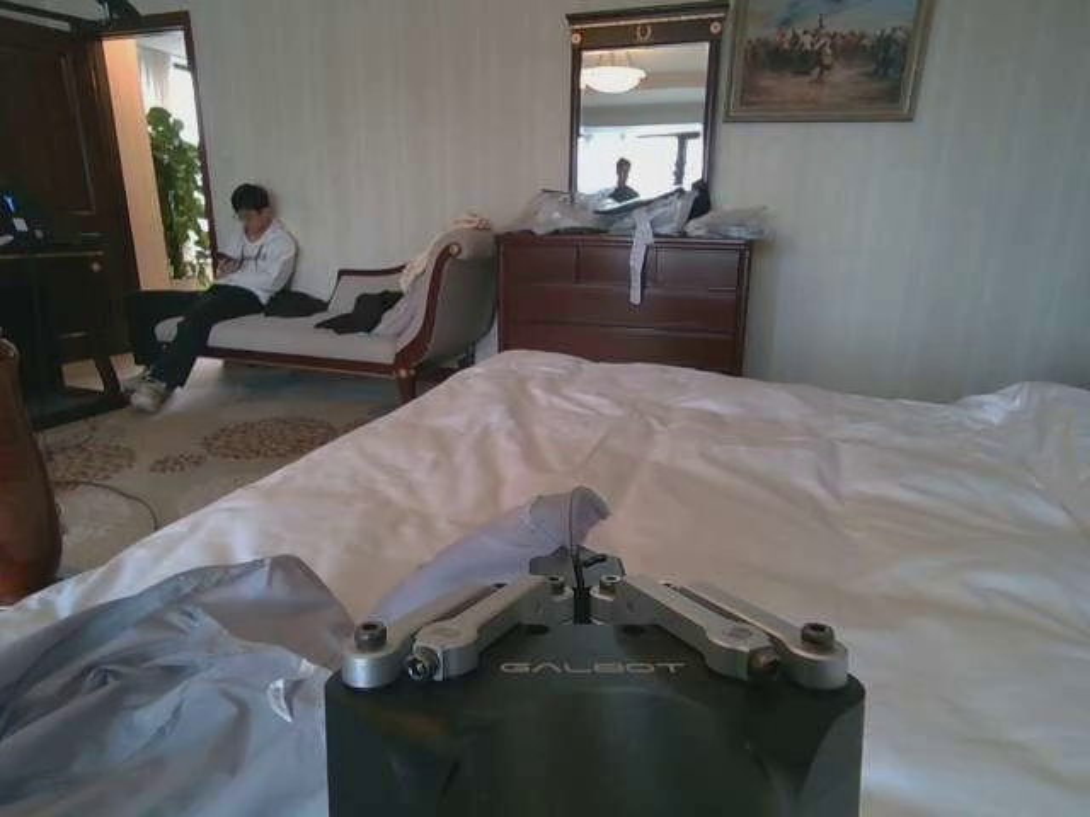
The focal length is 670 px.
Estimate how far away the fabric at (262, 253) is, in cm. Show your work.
Real span ≈ 47.0 cm
Edges: (246, 288), (278, 220)
Span in pixels = √((278 − 246)² + (288 − 220)²) = 75 px
Depth = focal length × real span / span in pixels = 670 × 47.0 / 75 = 419.9 cm
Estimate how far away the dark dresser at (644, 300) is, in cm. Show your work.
Real span ≈ 113.7 cm
Edges: (500, 289), (745, 308)
Span in pixels = √((745 − 500)² + (308 − 289)²) = 246 px
Depth = focal length × real span / span in pixels = 670 × 113.7 / 246 = 309.7 cm
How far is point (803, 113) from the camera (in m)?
3.036
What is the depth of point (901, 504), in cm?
88.2
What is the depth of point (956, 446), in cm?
112.9
